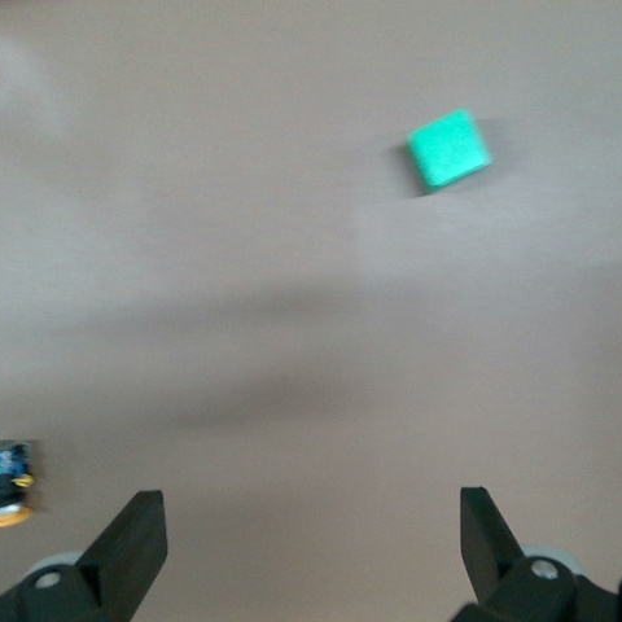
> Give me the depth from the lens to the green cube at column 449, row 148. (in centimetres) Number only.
41.1
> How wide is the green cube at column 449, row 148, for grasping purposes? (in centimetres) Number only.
5.6
